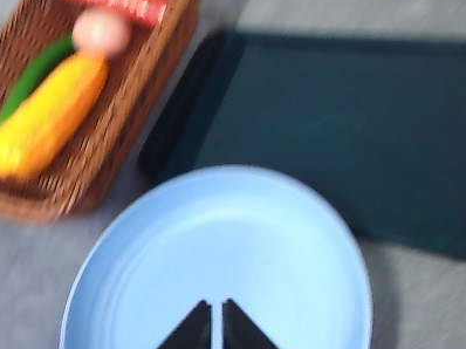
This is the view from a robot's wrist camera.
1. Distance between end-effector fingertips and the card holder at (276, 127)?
I can't find the card holder in this picture.
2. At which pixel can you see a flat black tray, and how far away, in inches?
(381, 136), 14.1 inches
